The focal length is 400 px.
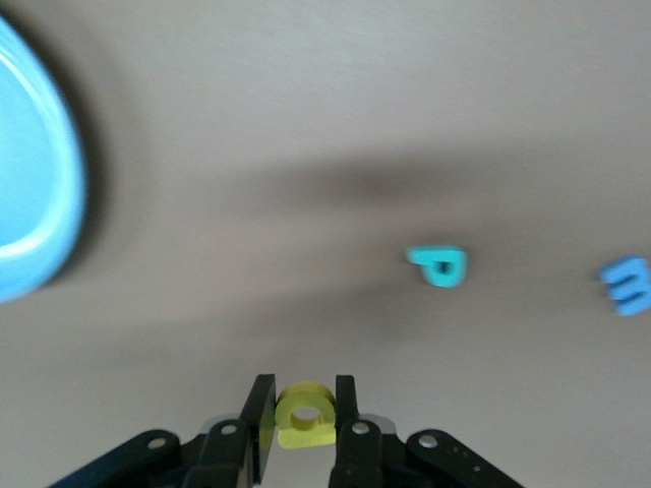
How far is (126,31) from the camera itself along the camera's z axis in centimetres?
21.8

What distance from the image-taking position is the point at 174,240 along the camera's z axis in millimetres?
258

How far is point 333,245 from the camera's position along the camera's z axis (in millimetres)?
253

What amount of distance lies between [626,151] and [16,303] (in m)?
0.411

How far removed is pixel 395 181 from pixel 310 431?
0.148m

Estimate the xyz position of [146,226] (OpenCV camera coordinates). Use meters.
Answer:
(-0.118, -0.015, 0.256)

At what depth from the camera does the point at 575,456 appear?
0.982 ft

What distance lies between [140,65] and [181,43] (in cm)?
2.8

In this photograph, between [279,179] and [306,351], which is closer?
[279,179]

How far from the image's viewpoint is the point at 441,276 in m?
0.248

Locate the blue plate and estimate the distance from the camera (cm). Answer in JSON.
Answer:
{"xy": [32, 183], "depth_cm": 24.5}

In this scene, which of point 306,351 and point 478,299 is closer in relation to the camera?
point 478,299

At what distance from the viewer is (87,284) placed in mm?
273

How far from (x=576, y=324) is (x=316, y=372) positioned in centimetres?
18.1

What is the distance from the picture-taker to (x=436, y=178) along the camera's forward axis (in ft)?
0.772

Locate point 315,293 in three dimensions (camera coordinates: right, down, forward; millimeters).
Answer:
(-9, 30, 265)

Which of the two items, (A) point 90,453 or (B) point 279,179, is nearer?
(B) point 279,179

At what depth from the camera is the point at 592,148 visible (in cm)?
22.4
